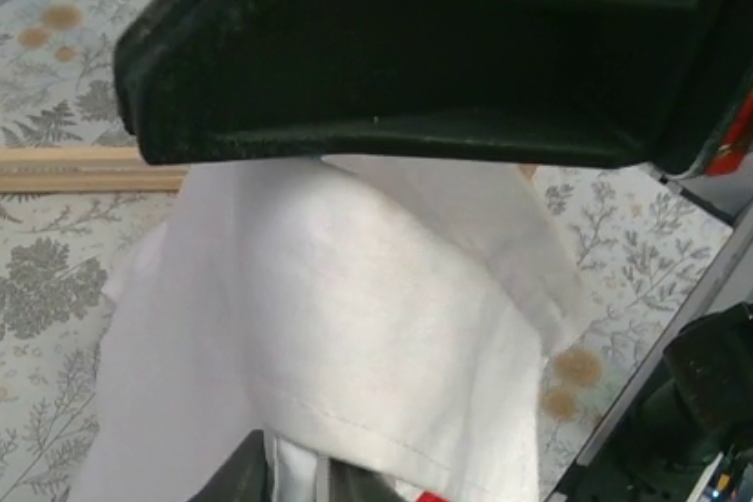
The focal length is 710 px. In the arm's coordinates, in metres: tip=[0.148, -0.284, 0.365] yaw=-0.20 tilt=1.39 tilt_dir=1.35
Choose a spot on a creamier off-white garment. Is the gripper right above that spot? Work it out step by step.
Creamier off-white garment: at (370, 311)
Spot straight below the gripper: (297, 447)
Gap right in the image ~ 0.007 m
Gap up in the image ~ 0.002 m
Image right, in the arm's axes = (cos(yaw), sin(yaw)) = (cos(-0.20), sin(-0.20)) = (0.980, -0.199)
Image up, in the arm's axes = (-sin(yaw), cos(yaw)) = (0.199, 0.980)
Move = gap right * image right + gap up * image up = 0.007 * (0.980, -0.199) + 0.002 * (0.199, 0.980) = (0.007, 0.001) m
Goal = tip + move = (0.148, -0.284) + (0.007, 0.001) = (0.155, -0.283) m
Distance to move = sqrt(0.007**2 + 0.001**2) = 0.007 m
Lined up (within 0.02 m)? 0.007 < 0.02, so yes
